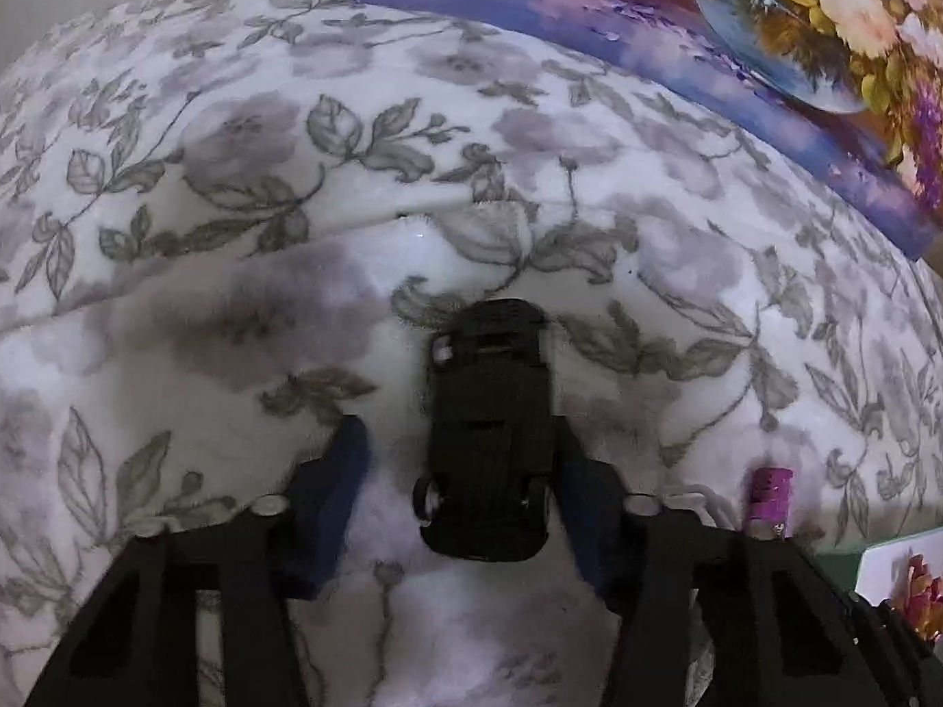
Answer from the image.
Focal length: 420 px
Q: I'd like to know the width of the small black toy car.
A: 3.2cm
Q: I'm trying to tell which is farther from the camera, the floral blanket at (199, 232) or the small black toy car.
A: the floral blanket
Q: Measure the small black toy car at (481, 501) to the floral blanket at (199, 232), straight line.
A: 14.5cm
